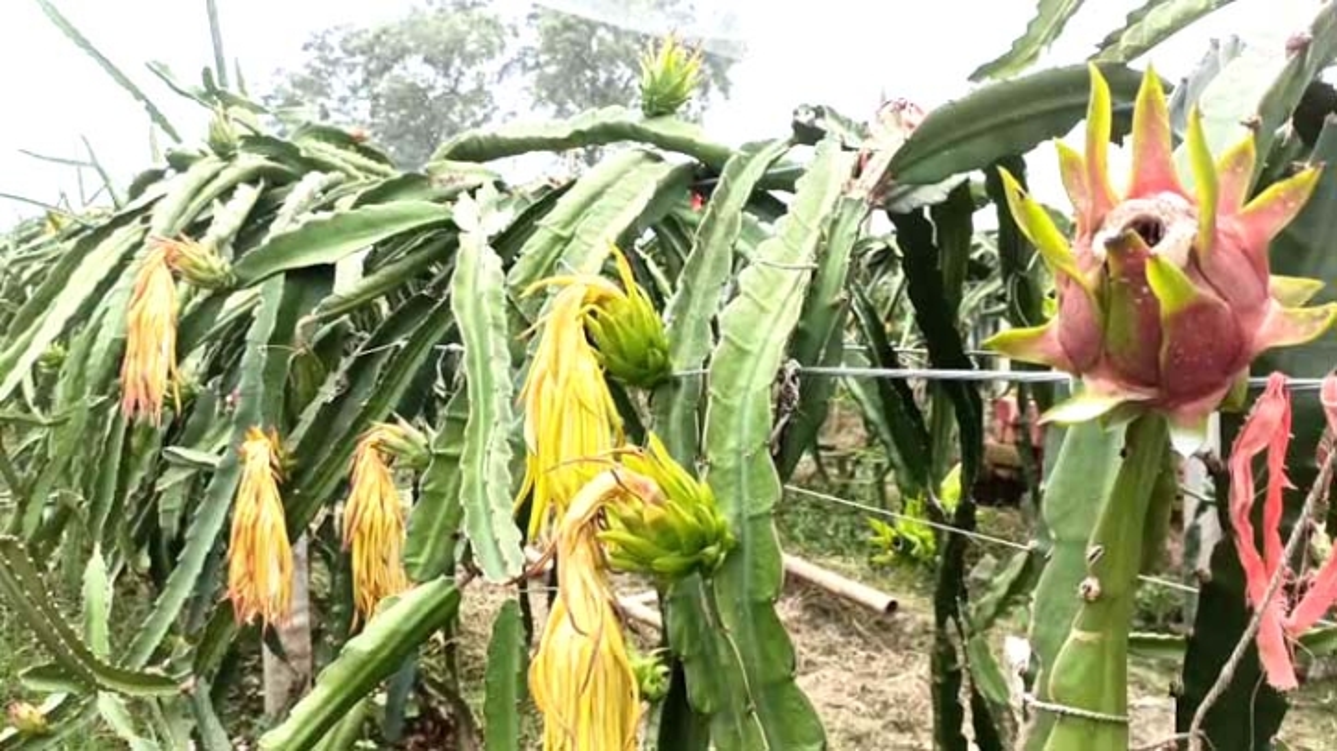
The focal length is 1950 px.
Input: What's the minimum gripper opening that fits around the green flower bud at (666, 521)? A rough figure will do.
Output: roughly 0.1m
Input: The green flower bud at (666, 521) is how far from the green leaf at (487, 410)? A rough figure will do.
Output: roughly 0.4m
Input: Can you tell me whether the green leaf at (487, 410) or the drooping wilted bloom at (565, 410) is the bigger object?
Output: the green leaf
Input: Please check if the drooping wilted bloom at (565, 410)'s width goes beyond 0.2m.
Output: no
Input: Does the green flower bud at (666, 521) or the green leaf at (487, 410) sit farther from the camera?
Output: the green leaf
